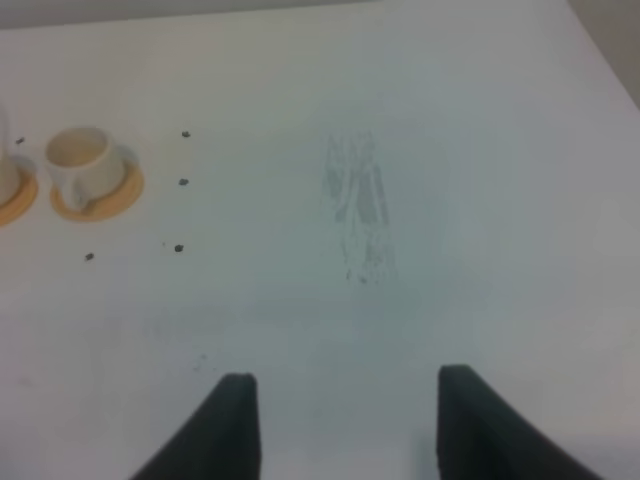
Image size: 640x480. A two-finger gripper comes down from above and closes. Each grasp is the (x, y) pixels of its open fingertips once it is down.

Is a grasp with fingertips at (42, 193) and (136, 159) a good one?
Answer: Yes

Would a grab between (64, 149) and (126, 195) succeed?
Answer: Yes

